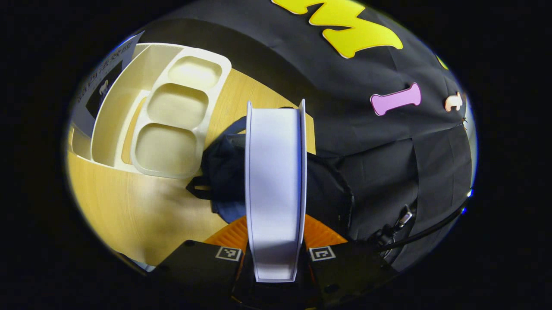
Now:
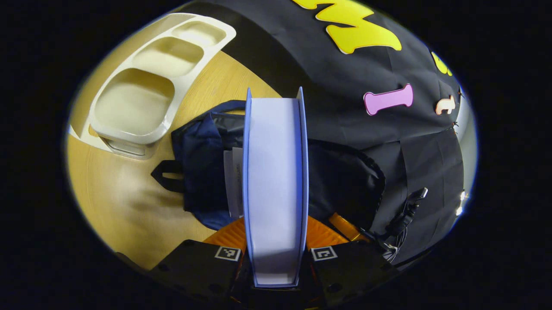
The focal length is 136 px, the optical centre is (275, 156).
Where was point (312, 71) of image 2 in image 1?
[315, 78]
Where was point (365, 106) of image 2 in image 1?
[373, 107]
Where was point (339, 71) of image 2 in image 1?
[343, 75]
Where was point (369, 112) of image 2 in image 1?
[377, 113]
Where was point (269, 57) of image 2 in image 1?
[270, 68]
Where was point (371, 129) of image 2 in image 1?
[383, 128]
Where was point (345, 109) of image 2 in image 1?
[354, 111]
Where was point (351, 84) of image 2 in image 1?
[357, 87]
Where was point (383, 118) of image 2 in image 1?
[393, 116]
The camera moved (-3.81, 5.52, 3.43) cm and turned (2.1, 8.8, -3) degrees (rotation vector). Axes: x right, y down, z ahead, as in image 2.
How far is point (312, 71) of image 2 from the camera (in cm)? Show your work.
In image 1: (315, 78)
Lens distortion: too large to triangulate
Depth by eye ≈ 39.1 cm
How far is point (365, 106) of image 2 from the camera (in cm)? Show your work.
In image 1: (373, 107)
Lens distortion: too large to triangulate
Depth by eye ≈ 49.2 cm
